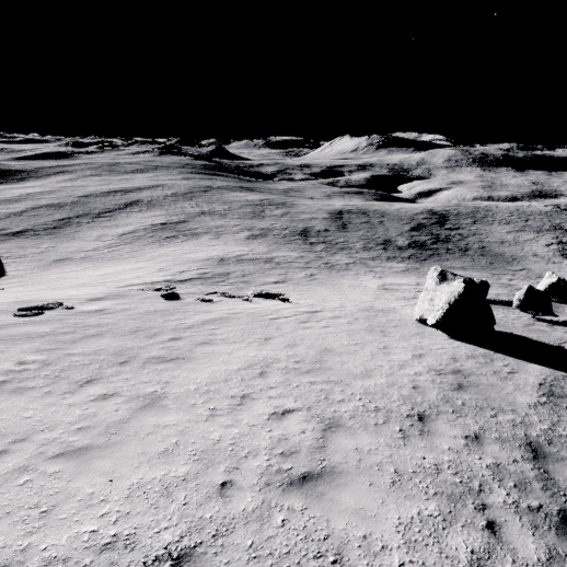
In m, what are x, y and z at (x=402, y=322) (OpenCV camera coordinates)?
(5.13, 1.67, 15.54)

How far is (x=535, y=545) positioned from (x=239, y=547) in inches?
167

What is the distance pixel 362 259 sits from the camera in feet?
135

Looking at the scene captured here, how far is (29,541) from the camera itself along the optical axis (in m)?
4.47

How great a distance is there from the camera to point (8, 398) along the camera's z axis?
7.83 metres

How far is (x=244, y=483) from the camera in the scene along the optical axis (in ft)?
19.2

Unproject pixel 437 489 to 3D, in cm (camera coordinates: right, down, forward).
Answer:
(260, 350, 615)

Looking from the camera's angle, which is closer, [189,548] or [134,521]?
[189,548]

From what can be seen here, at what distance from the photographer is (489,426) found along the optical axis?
8.14 m

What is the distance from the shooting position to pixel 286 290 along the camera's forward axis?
24.2 m

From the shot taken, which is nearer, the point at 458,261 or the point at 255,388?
the point at 255,388

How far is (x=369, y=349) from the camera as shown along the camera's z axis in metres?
12.0

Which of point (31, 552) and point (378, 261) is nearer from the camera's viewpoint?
point (31, 552)

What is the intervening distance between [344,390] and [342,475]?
3.06 meters

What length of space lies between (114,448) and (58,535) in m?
1.90

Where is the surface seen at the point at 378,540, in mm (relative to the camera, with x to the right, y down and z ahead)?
(1318, 3602, 5064)

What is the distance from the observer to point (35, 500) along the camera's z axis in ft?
16.8

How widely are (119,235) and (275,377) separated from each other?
4985cm

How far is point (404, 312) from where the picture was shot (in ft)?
58.5

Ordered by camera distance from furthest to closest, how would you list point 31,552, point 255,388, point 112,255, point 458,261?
point 458,261 > point 112,255 > point 255,388 > point 31,552

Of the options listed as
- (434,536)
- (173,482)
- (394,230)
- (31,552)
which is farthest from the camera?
(394,230)

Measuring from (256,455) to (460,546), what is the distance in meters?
3.35

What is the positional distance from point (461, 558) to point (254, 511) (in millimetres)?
2878
